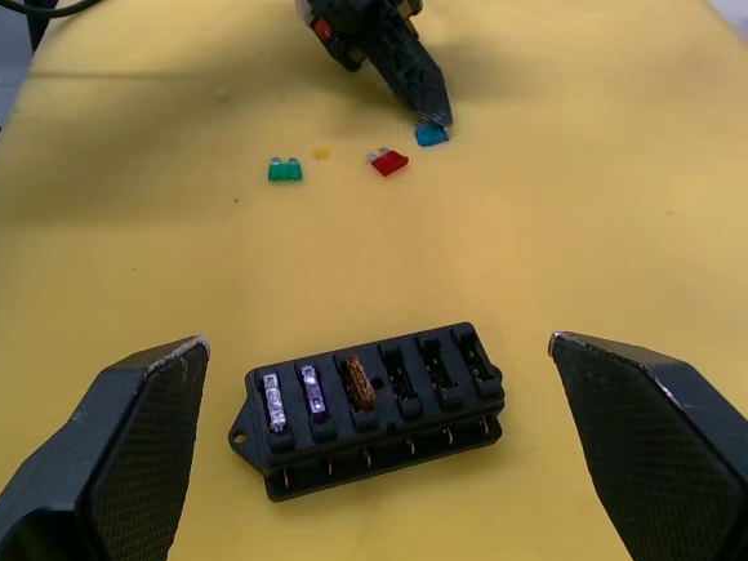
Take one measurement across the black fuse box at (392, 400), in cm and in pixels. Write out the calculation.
True size: about 10.3 cm
Edges: (231, 444), (499, 372)
Size in pixels = sqrt((499 - 231)^2 + (444 - 372)^2) = 278 px
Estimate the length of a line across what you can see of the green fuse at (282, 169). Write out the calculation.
True size: about 1.8 cm
Edges: (268, 169), (301, 169)
Size in pixels = 301 - 268 = 33 px
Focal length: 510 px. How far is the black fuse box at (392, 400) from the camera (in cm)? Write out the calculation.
Depth = focal length * true size / size in pixels = 510 * 10.3 / 278 = 18.9 cm
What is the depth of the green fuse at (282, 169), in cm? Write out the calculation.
Depth = focal length * true size / size in pixels = 510 * 1.8 / 33 = 27.8 cm
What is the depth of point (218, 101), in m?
0.308
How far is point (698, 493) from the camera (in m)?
0.063
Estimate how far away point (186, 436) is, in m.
0.090
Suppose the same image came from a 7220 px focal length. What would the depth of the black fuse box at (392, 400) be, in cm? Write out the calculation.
Depth = focal length * true size / size in pixels = 7220 * 10.3 / 278 = 267.5 cm
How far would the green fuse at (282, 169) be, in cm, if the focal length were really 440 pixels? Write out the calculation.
Depth = focal length * true size / size in pixels = 440 * 1.8 / 33 = 24.0 cm
